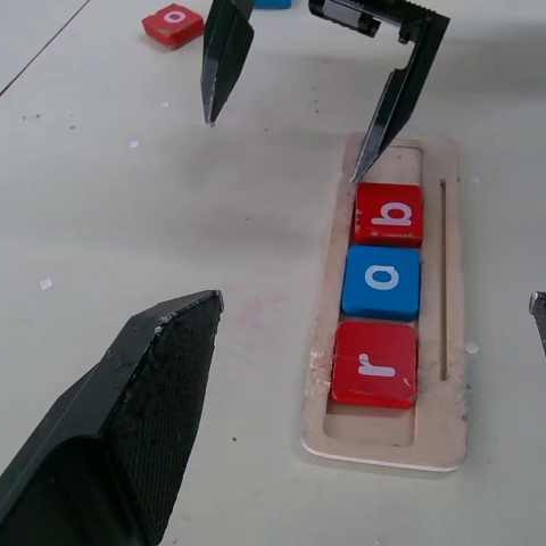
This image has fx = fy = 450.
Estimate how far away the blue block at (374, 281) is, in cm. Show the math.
Physical size ≈ 3.1 cm
Edge pixels: (344, 279), (419, 286)
Size in the image = sqrt((419 - 344)^2 + (286 - 279)^2) = 75 px
Distance from the camera = focal length * physical size / size in the image = 450 * 3.1 / 75 = 18.6 cm
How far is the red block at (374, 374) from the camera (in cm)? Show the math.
Physical size ≈ 3.2 cm
Edge pixels: (372, 405), (378, 323)
Size in the image = sqrt((378 - 372)^2 + (405 - 323)^2) = 82 px
Distance from the camera = focal length * physical size / size in the image = 450 * 3.2 / 82 = 17.6 cm
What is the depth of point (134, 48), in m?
0.30
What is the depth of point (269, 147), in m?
0.25
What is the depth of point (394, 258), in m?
0.20
